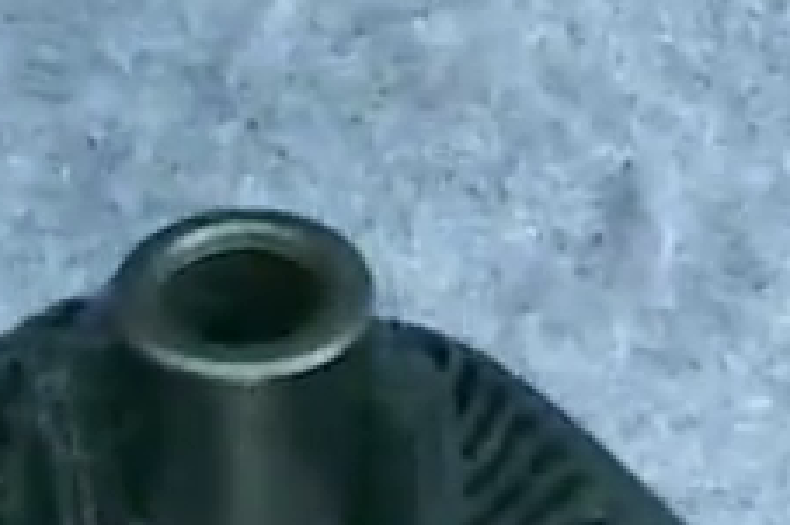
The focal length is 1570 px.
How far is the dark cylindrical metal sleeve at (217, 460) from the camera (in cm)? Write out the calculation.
Actual span ≈ 1.6 cm
Edge pixels: (130, 460), (360, 460)
Apparent span = 360 − 130 = 230 px
Distance = focal length × actual span / apparent span = 1570 × 1.6 / 230 = 10.9 cm
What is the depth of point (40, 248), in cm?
16.3
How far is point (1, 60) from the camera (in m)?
0.165
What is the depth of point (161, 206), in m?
0.163
